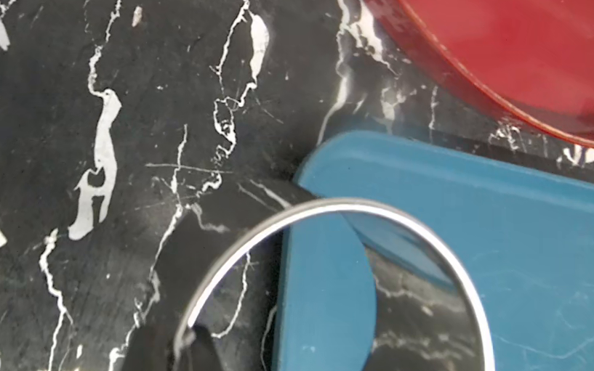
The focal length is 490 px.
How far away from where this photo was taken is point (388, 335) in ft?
0.501

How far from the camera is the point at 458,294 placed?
0.130 meters

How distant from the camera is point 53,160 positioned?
164mm

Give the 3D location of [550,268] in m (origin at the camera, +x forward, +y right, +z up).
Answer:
(0.275, 0.112, -0.031)

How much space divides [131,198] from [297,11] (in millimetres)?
108

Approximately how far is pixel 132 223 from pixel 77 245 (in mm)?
21

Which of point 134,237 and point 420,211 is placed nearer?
point 134,237

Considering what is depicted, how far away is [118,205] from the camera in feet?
0.577

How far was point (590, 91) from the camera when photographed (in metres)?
0.304

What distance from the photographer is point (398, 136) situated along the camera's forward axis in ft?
0.794

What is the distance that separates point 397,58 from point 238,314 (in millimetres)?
132

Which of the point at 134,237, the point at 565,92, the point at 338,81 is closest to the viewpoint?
the point at 134,237

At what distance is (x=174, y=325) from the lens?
3.80 inches

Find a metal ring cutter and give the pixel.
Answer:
[482, 329]

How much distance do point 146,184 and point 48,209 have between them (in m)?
0.037

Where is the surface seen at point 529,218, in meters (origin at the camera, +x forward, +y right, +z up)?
(0.271, 0.104, -0.010)

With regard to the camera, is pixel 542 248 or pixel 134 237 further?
pixel 542 248

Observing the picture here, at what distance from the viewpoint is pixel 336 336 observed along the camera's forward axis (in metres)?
0.215
